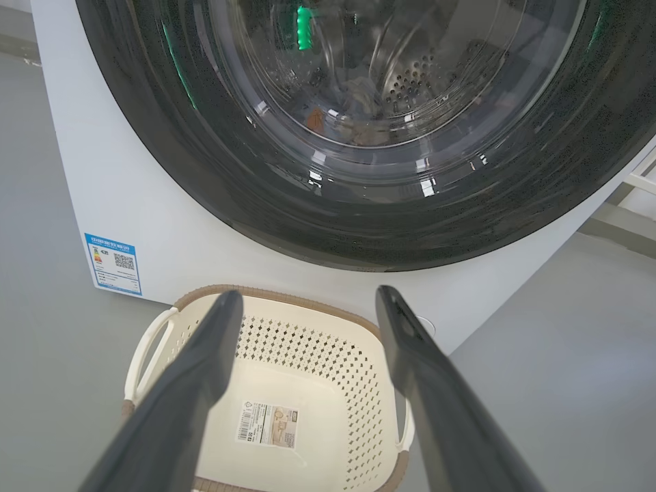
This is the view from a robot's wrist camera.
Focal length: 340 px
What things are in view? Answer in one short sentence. A front-loading washing machine, a laundry basket, two gripper fingers and a grey floor are in view.
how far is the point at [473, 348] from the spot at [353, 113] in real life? 508mm
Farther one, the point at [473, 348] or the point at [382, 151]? the point at [473, 348]
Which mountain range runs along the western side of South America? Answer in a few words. The Andes
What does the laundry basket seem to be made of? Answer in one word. Plastic
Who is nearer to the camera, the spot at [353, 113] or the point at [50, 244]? the spot at [353, 113]
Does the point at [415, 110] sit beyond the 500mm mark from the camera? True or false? false
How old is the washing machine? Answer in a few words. Can't tell from the photo.
